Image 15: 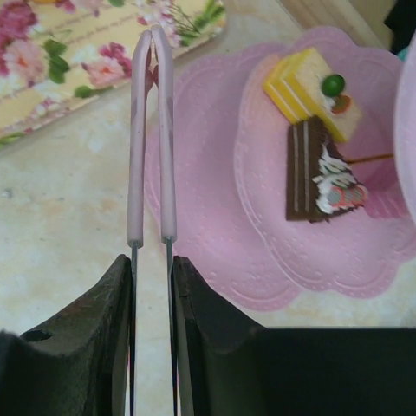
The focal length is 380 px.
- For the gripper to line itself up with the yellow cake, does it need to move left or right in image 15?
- right
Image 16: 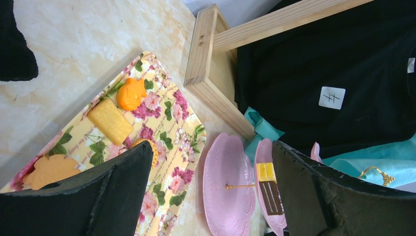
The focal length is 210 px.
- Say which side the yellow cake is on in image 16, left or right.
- left
